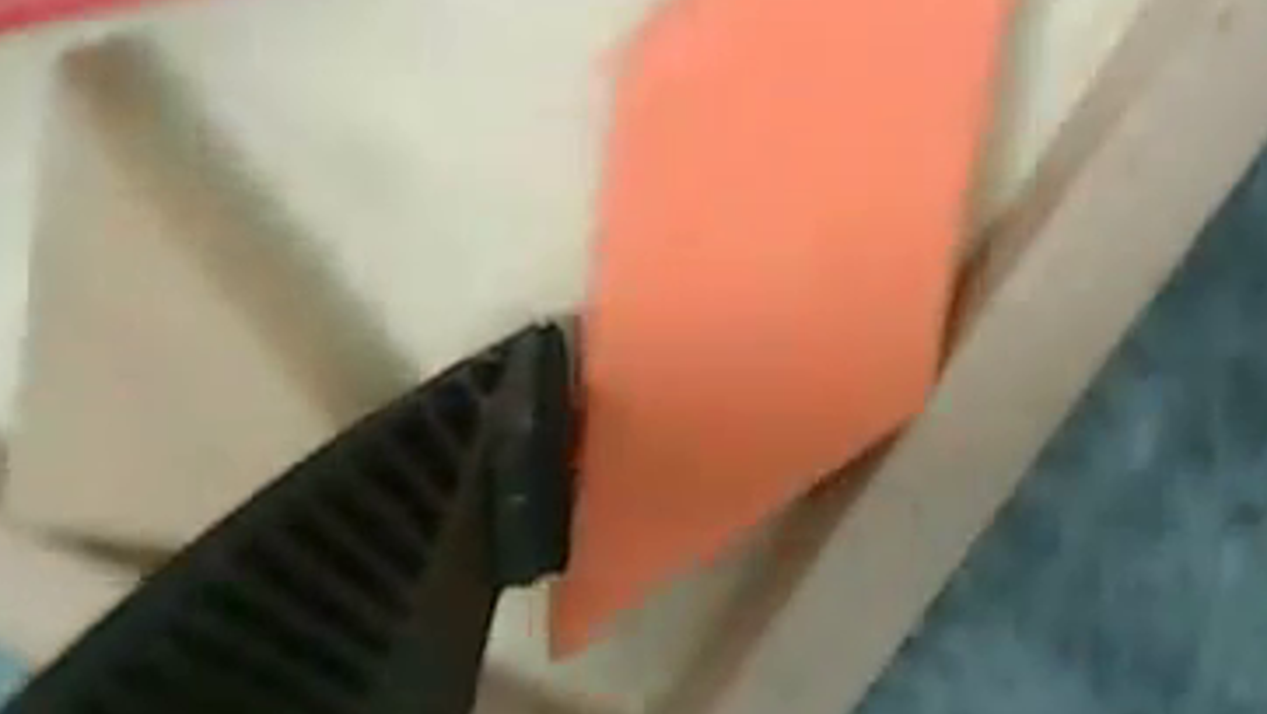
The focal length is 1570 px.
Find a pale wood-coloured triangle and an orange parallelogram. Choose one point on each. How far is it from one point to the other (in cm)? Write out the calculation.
Pale wood-coloured triangle: at (169, 344), depth ~ 11.6 cm
Orange parallelogram: at (803, 187), depth ~ 11.1 cm
Difference across the image ~ 4.7 cm
Depth difference = 11.6 - 11.1 = 0.5 cm
Total distance = sqrt(difference across the image**2 + depth difference**2) = sqrt(4.7**2 + 0.5**2) = 4.7 cm
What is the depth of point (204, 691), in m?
0.088
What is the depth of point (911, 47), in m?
0.108
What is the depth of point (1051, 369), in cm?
11.7
